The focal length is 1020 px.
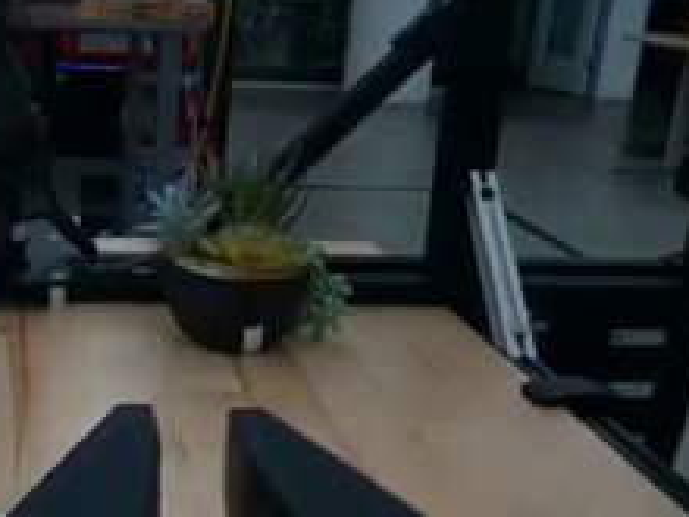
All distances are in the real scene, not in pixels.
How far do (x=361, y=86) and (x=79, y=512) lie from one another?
0.71 m

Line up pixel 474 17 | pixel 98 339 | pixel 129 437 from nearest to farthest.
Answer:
1. pixel 129 437
2. pixel 98 339
3. pixel 474 17

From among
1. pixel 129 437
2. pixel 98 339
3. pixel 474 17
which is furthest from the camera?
pixel 474 17

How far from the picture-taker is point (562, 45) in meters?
5.98

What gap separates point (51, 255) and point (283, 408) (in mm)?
261

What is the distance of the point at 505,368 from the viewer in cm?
72.3

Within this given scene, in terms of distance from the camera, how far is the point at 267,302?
0.66m

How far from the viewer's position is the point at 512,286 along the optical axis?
772 millimetres

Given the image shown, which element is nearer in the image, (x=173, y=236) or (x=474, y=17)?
(x=173, y=236)

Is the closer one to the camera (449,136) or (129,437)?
(129,437)

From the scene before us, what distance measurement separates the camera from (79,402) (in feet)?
1.90

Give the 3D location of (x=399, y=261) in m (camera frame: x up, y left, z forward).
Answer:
(-0.003, -0.041, 0.873)

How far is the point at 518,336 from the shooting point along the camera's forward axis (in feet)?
2.46

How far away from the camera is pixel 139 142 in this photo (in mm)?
2899

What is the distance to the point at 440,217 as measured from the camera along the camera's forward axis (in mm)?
818

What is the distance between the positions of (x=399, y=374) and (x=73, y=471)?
607mm

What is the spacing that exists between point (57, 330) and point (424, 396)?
0.822 feet

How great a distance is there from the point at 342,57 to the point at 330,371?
4.93 meters

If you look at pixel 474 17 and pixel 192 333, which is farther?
pixel 474 17

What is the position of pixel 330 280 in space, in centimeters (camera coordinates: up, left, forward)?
(-1.5, 1.2, 69.2)

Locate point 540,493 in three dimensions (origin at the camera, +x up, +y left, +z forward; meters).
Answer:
(-0.120, -0.096, 0.549)

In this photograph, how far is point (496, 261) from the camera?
78.2cm

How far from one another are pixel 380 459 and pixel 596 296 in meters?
0.35
